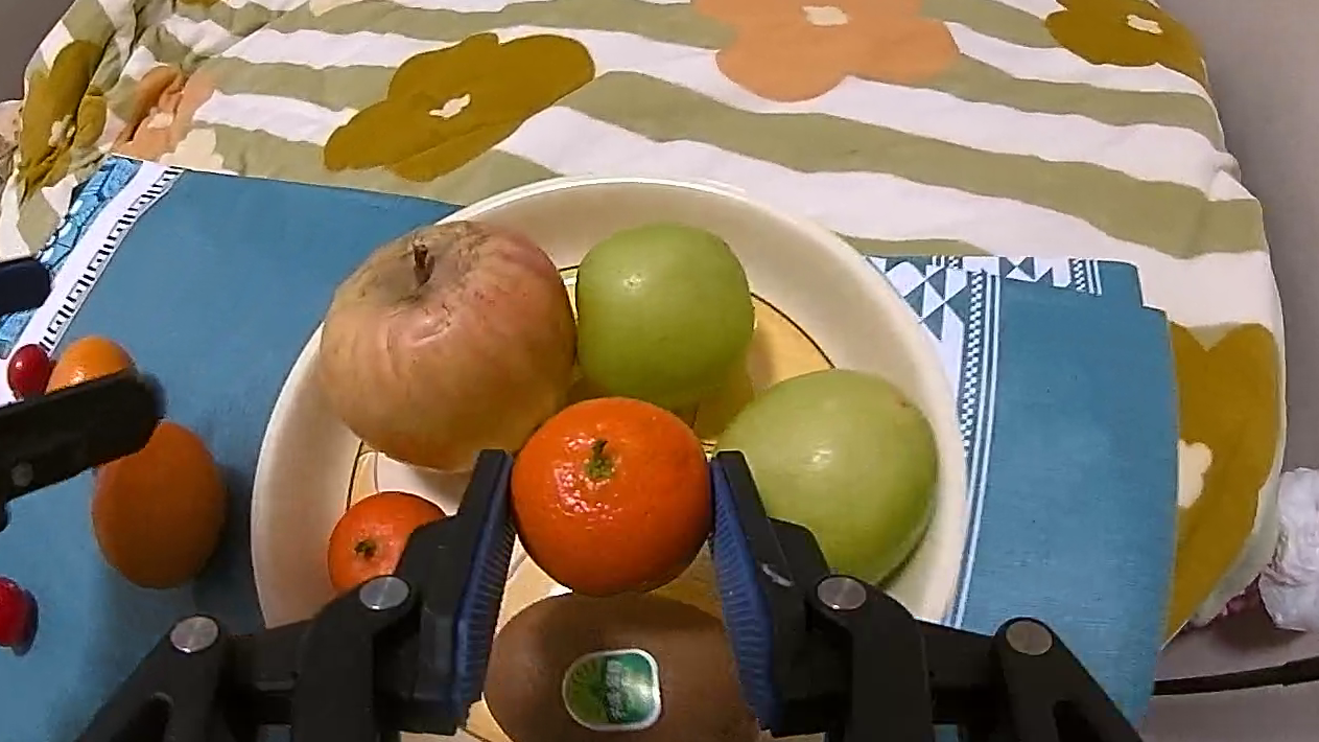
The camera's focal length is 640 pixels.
> How about the small mandarin, does it exceed 0.07 metres across?
No.
> So how far away from us is the cream bowl in this picture, in m? Leave out the unit.
0.163
> For this image, determine the depth of the small mandarin. I need it in m. Leave out the unit.
0.099
> Distance from the small mandarin seen at [611, 496] to the cream bowl seen at [909, 319], in m? Leave out the unit.
0.108
